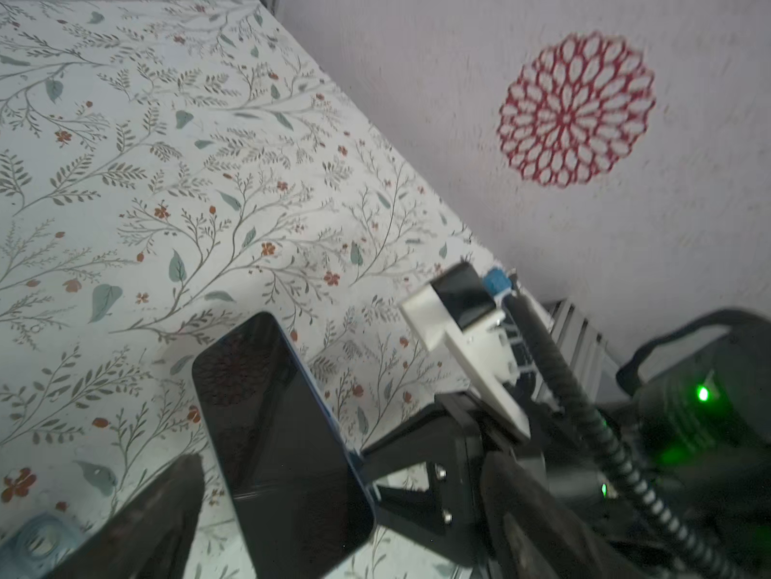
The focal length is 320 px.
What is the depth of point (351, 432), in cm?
29.7
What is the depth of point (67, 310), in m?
0.25
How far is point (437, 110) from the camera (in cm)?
53.3
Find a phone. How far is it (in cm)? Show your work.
Location: (301, 499)
Endpoints: (222, 470), (336, 427)
Size in pixels = √((336 − 222)² + (470 − 427)²) = 122 px
Real size ≈ 6.8 cm
Depth = focal length × real size / size in pixels = 320 × 6.8 / 122 = 17.8 cm
